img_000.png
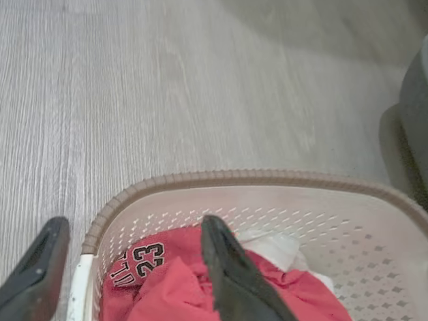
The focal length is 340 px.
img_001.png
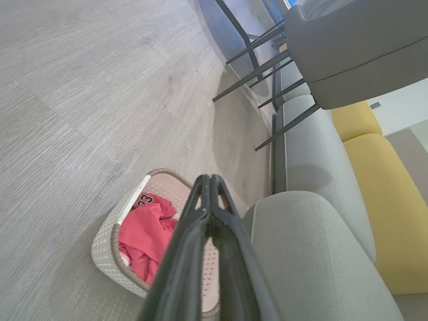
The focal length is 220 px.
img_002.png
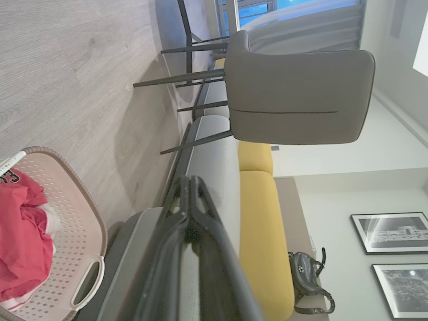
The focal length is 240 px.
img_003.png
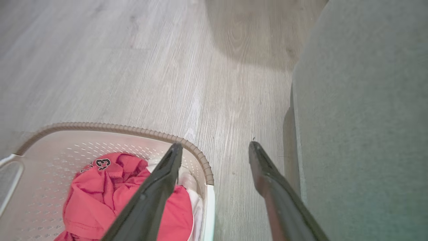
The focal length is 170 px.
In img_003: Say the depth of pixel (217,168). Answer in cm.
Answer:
36.9
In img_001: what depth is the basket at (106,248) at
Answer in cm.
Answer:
37.7
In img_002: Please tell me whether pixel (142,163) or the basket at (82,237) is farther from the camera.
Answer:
pixel (142,163)
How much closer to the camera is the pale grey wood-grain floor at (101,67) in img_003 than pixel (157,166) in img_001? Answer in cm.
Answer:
12.8
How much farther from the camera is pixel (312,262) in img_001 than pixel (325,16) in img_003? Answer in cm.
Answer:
32.3
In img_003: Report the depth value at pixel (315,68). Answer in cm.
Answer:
23.6
